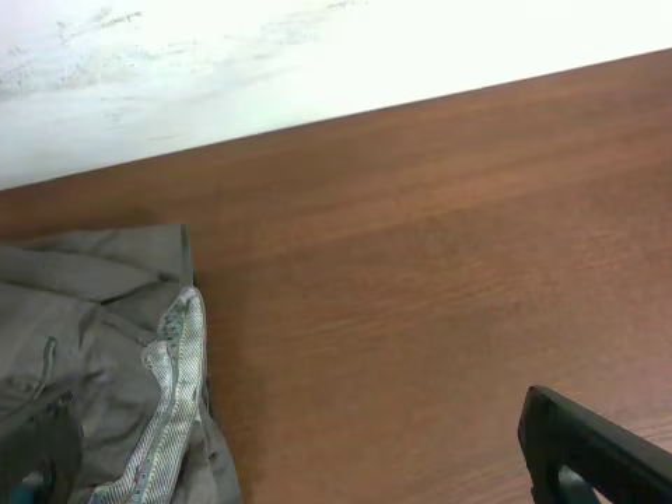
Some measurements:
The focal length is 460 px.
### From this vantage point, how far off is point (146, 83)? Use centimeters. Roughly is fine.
I'd say 40 centimeters.

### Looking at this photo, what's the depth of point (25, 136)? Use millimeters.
Estimated at 416 millimeters.

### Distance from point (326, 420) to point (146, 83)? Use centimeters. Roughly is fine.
Somewhere around 34 centimeters.

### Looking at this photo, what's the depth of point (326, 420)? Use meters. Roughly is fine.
Close to 0.39 meters.

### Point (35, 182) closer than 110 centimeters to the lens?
yes

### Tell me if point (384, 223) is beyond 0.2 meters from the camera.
yes

